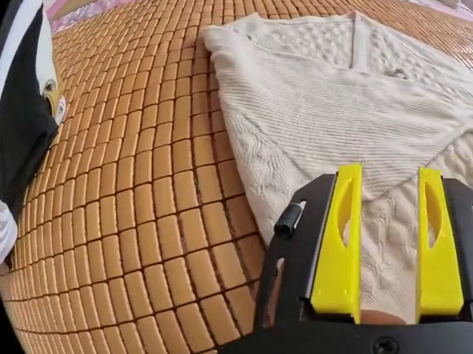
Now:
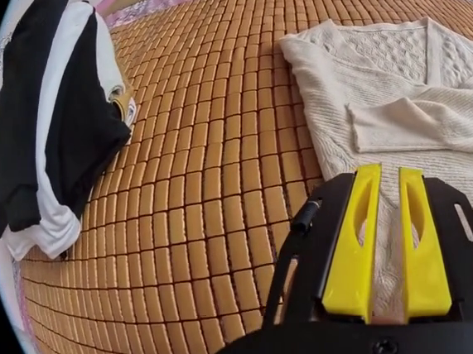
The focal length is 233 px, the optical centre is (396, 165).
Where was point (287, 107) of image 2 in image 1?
[203, 94]
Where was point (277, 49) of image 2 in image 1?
[200, 40]
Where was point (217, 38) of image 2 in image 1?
[145, 35]
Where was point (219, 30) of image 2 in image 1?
[148, 27]
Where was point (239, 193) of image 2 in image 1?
[150, 181]
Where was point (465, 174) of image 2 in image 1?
[393, 149]
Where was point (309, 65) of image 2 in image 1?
[227, 50]
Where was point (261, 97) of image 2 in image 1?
[179, 86]
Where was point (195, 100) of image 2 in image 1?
[118, 93]
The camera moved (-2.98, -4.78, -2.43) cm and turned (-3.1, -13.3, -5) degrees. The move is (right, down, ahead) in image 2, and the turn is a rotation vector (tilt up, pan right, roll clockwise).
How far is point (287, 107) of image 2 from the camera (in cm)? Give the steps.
Match in image 1: (203, 94)
Lens distortion: too large to triangulate
Estimated depth ≈ 32.2 cm
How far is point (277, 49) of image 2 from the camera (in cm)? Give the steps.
Match in image 1: (200, 40)
Lens distortion: too large to triangulate
Estimated depth ≈ 37.5 cm
